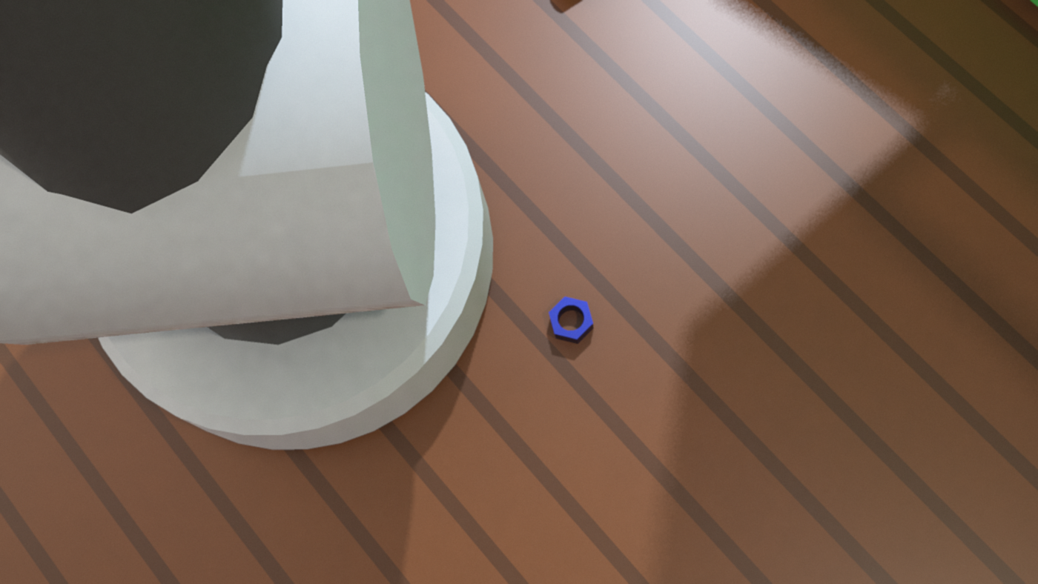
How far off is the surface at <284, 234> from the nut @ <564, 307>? 13.8 cm
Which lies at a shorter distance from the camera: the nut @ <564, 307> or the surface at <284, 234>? the surface at <284, 234>
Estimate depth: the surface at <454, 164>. 35.9 cm
